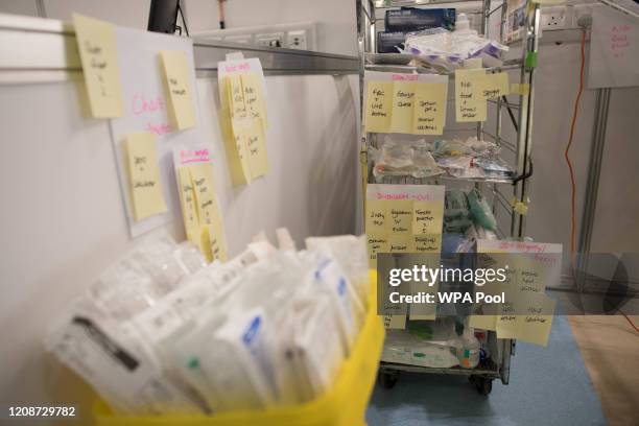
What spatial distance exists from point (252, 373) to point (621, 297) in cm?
231

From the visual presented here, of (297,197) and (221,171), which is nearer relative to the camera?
(221,171)

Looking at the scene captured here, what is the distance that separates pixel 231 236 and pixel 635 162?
1.99 meters

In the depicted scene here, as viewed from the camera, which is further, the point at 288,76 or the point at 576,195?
the point at 576,195

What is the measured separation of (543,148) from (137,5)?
2315 millimetres

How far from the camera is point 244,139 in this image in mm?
863

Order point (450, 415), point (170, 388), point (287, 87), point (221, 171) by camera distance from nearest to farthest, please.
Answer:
1. point (170, 388)
2. point (221, 171)
3. point (287, 87)
4. point (450, 415)

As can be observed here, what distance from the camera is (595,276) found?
6.98 ft

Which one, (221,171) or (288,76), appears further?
(288,76)

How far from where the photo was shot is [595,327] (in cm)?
187

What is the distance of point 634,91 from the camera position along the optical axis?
1.86 metres

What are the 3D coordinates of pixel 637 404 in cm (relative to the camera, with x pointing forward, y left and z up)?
(141, -106, -64)

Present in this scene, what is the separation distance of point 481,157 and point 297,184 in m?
0.61

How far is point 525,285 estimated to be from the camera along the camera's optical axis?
125 cm

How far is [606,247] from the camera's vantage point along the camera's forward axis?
2.09 m

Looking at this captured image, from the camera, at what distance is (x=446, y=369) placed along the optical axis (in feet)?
4.73

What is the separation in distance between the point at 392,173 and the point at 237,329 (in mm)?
987

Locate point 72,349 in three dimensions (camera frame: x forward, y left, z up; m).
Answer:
(0.38, 0.22, -0.12)

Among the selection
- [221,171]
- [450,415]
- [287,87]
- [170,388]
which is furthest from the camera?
[450,415]

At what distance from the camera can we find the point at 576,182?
2047 millimetres

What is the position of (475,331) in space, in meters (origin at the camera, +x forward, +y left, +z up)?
(1.48, -0.55, -0.41)

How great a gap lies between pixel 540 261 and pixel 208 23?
6.64 ft

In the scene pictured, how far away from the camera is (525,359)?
5.41 feet
